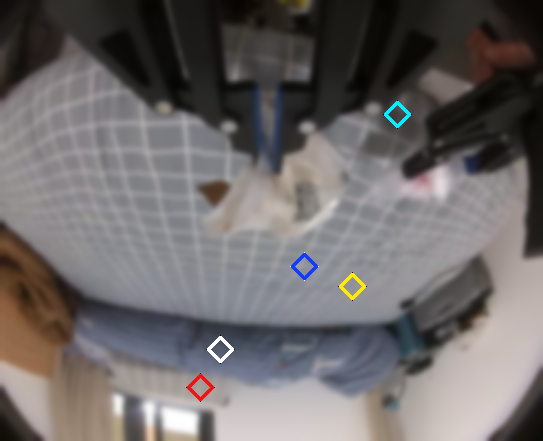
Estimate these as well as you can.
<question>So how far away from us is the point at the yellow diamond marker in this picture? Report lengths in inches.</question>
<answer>20.1in</answer>
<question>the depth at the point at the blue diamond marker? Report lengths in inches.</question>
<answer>16.2in</answer>
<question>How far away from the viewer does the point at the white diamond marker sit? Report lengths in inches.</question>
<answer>25.8in</answer>
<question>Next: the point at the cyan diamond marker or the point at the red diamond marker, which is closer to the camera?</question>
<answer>The point at the cyan diamond marker</answer>
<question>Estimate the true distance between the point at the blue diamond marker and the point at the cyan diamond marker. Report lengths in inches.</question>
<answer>12.6in</answer>
